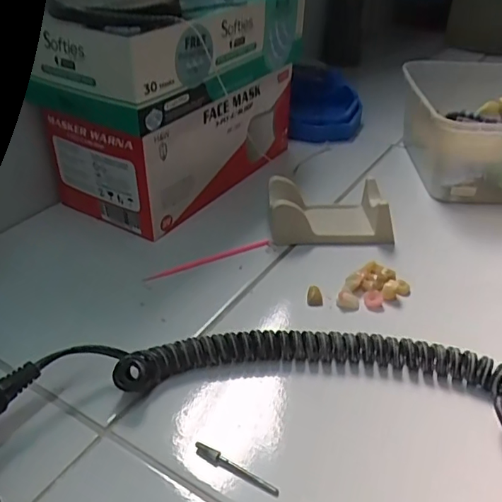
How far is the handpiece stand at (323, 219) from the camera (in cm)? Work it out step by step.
Edges: (268, 211), (390, 210)
Real size ≈ 9.1 cm
Apparent size = √((390 - 268)² + (211 - 210)²) = 122 px
Focal length ≈ 530 px
Depth = focal length × real size / apparent size = 530 × 9.1 / 122 = 39.5 cm
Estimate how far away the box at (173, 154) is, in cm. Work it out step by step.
Edges: (57, 182), (287, 141)
Real size ≈ 19.7 cm
Apparent size = √((287 - 57)² + (182 - 141)²) = 234 px
Depth = focal length × real size / apparent size = 530 × 19.7 / 234 = 44.6 cm
